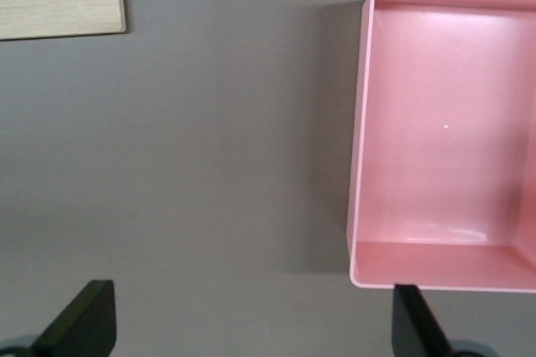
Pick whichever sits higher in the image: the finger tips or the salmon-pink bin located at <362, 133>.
The salmon-pink bin located at <362, 133>.

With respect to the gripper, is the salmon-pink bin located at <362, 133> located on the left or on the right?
Right.

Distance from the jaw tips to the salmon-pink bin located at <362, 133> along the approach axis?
Around 317 millimeters.

